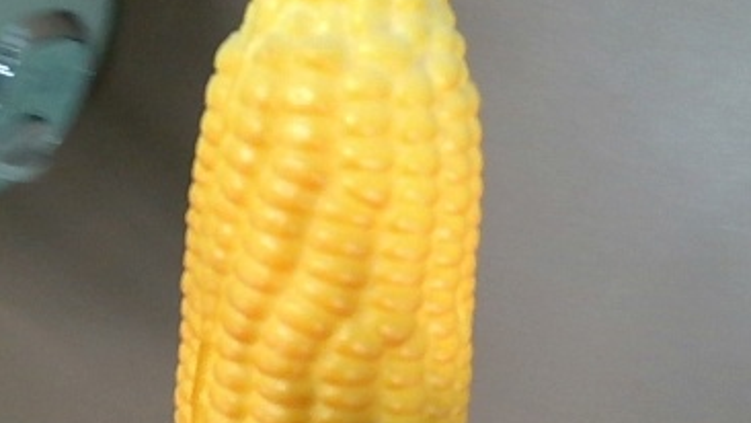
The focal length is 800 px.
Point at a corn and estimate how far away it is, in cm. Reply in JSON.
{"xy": [339, 157], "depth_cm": 9.8}
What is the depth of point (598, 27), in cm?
37.9
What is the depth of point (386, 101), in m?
0.10
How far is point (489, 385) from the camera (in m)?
0.45
